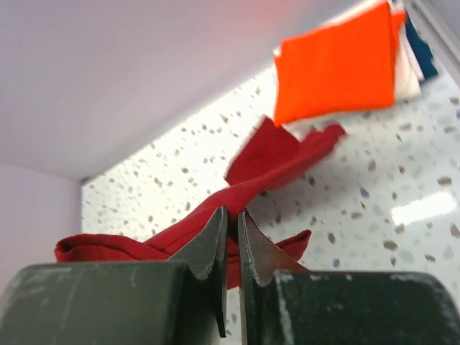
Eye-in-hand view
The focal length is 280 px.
<question>Determine the physical width of the cloth at (334, 68).
[A] 2.0 in
[B] 4.2 in
[C] 0.9 in
[D] 8.9 in</question>
<answer>D</answer>
